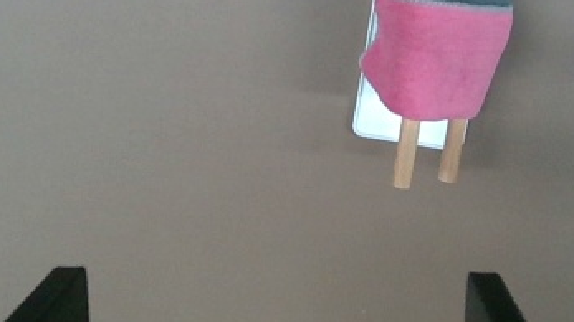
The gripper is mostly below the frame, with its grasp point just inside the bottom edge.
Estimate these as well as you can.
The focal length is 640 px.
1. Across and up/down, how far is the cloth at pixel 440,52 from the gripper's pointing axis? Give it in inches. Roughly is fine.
It's 4 in to the right and 2 in up.
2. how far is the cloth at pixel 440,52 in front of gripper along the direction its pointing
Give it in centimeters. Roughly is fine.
Approximately 31 cm.
